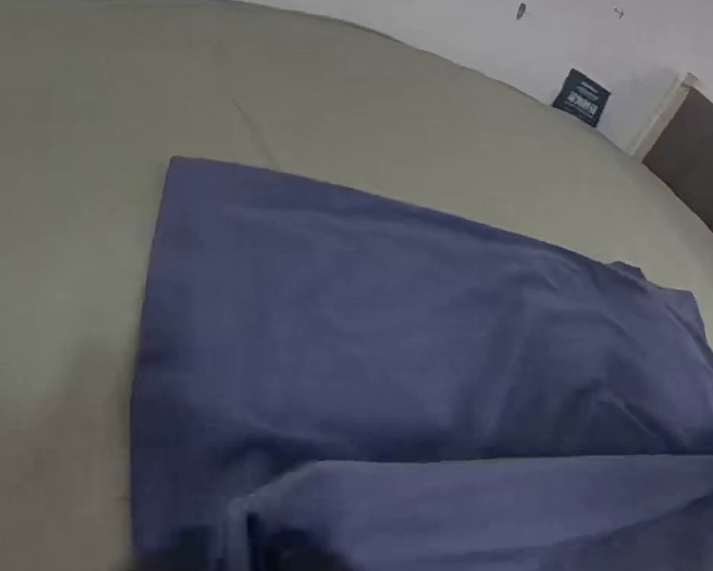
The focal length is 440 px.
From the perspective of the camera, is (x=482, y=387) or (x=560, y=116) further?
(x=560, y=116)

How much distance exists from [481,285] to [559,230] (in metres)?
0.229

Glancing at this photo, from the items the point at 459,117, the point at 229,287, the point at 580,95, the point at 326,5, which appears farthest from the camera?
the point at 580,95

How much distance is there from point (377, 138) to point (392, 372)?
0.898 ft

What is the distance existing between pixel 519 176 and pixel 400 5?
1.900ft

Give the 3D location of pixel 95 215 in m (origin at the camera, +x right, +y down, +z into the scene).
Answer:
(-0.145, -0.045, 0.216)

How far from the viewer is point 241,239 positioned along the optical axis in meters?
0.237

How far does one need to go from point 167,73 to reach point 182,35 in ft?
0.506

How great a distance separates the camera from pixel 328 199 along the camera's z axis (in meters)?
0.287

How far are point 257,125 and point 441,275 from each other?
19.9cm

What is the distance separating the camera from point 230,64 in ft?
1.440

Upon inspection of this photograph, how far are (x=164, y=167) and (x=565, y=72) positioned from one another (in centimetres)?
114.6

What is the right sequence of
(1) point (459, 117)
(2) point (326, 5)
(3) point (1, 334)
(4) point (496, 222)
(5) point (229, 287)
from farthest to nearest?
1. (2) point (326, 5)
2. (1) point (459, 117)
3. (4) point (496, 222)
4. (5) point (229, 287)
5. (3) point (1, 334)

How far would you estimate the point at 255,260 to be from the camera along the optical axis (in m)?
0.230

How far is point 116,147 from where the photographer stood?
0.265 m

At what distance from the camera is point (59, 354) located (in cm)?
15.6

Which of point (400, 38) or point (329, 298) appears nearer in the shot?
point (329, 298)

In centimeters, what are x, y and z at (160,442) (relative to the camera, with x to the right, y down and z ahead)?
(-7.5, 6.1, 15.0)

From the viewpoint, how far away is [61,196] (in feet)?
0.710

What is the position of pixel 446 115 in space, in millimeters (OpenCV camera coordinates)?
(127, -226, 563)

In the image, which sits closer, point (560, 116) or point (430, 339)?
point (430, 339)

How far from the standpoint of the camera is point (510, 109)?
30.35 inches

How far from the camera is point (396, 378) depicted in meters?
0.214
